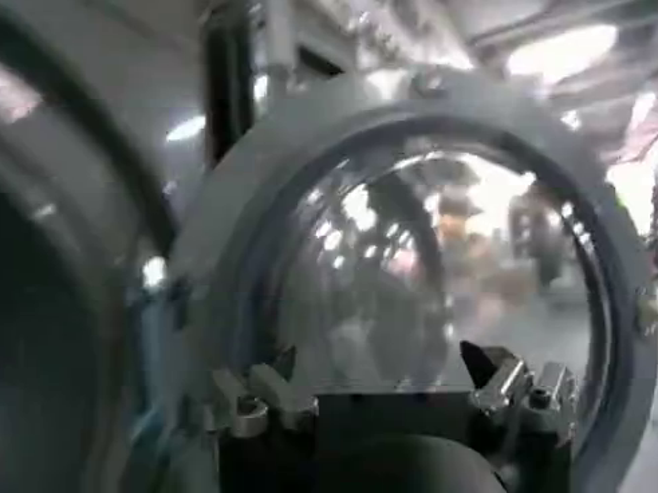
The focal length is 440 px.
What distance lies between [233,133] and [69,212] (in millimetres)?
275

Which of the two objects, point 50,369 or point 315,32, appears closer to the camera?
point 50,369

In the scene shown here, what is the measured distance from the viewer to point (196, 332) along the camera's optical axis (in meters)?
0.40

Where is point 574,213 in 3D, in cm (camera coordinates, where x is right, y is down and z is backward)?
(26.4, -3.5, -45.6)

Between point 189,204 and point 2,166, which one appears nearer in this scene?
point 2,166

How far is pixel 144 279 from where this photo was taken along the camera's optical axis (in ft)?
1.42

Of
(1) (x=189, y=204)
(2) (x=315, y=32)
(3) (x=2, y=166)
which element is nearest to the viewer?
(3) (x=2, y=166)

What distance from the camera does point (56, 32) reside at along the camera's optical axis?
364 millimetres

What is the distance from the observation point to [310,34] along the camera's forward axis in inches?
26.65

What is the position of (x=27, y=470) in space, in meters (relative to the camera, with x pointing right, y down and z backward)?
(-0.249, 0.186, -0.383)

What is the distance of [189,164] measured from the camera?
18.92 inches

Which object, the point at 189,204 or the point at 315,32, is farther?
the point at 315,32

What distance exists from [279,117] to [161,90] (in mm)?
121

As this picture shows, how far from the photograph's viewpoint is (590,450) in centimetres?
44.5

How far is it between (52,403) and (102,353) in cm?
5.6

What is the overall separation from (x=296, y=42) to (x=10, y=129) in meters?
0.41

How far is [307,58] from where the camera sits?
2.192ft

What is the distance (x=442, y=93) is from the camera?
0.44 metres

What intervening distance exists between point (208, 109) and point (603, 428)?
1.824ft

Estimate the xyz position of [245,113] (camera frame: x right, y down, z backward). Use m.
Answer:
(-0.111, -0.181, -0.612)

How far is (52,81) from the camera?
36.3 cm

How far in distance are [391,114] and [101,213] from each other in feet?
0.93

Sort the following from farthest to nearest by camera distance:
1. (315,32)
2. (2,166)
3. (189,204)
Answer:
(315,32) > (189,204) > (2,166)
